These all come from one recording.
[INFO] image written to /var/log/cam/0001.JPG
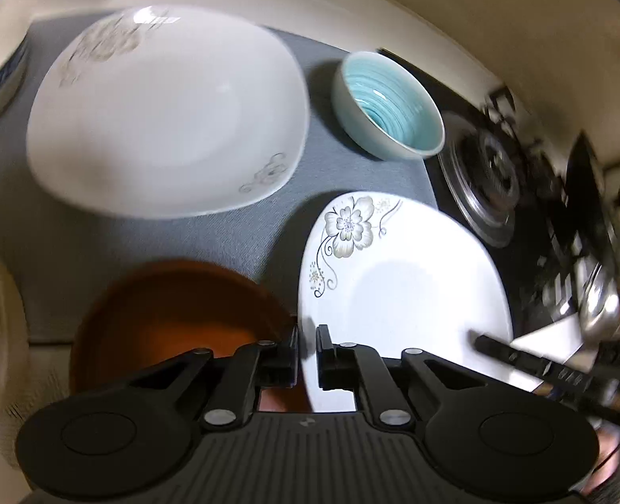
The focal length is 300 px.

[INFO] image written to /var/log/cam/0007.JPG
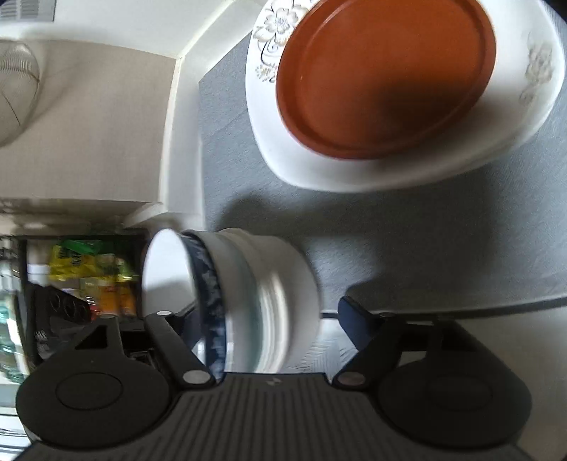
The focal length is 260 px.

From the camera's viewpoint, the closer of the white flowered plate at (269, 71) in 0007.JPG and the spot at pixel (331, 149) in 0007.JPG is the spot at pixel (331, 149) in 0007.JPG.
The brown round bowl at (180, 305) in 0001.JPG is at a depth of 5.8 in.
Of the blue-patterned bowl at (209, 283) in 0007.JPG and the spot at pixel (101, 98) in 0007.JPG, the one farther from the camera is the spot at pixel (101, 98) in 0007.JPG.
